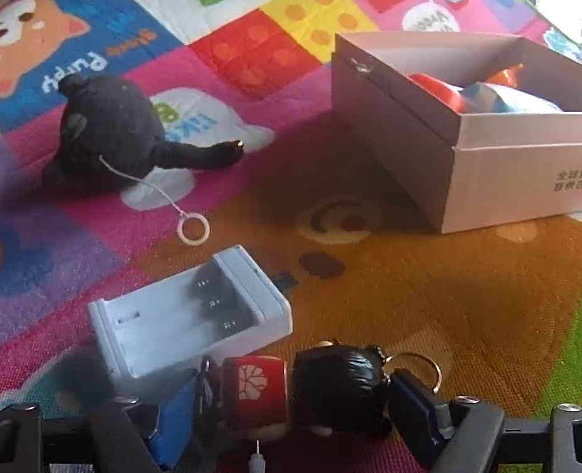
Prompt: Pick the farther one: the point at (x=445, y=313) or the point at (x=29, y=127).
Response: the point at (x=29, y=127)

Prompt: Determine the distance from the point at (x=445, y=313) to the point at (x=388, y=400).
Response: 8.0 centimetres

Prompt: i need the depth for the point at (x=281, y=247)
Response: 24.4 centimetres

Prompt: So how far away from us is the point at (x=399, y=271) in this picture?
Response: 22.5 centimetres

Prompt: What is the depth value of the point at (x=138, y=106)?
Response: 28.0 centimetres

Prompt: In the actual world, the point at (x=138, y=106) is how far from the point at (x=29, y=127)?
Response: 13.0 centimetres

